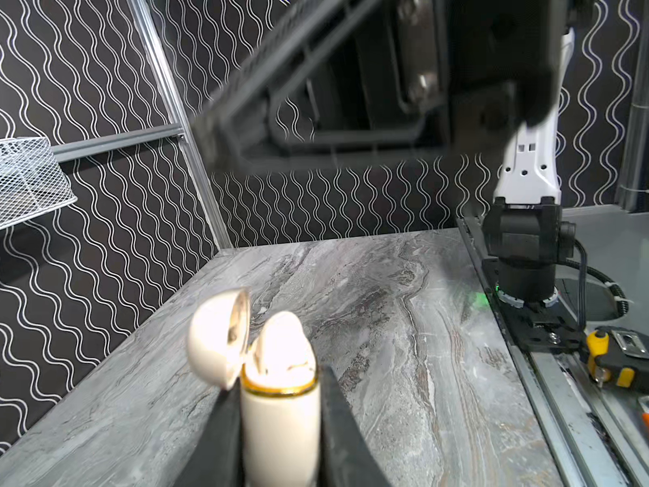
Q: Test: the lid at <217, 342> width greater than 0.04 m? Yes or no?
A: No
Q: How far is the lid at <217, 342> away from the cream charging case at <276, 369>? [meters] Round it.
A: Around 0.02 m
